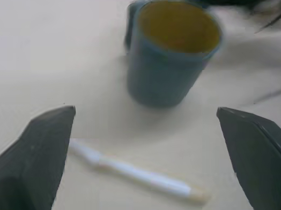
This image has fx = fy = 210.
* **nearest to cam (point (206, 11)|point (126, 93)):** point (206, 11)
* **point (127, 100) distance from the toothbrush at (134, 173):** 2.9 inches
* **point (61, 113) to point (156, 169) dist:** 4.6 inches
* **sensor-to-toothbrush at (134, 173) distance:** 6.9 inches
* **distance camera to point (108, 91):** 8.5 inches
